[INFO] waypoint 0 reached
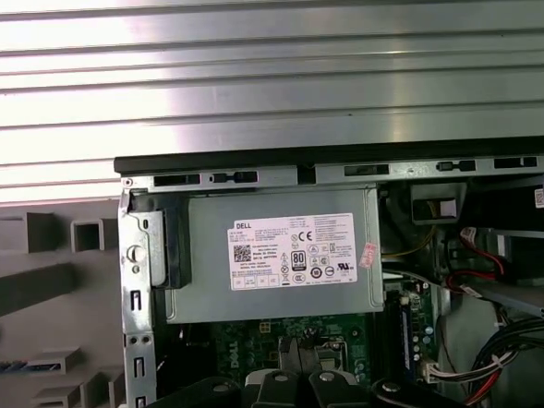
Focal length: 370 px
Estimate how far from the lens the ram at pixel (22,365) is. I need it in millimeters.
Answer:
353
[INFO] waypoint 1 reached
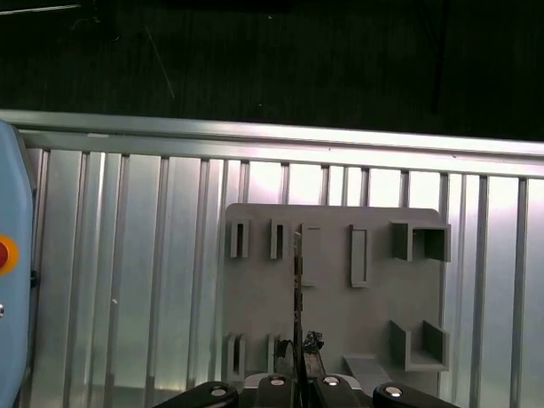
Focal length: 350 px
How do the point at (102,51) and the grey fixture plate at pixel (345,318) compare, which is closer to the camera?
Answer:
grey fixture plate at pixel (345,318)
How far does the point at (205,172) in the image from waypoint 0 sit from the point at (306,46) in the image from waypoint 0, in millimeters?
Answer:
242
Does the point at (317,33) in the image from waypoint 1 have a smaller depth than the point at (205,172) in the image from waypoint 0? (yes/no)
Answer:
No
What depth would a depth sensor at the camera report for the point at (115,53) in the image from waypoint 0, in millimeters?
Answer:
386
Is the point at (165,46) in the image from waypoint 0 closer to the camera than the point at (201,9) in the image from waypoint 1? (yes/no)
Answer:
Yes
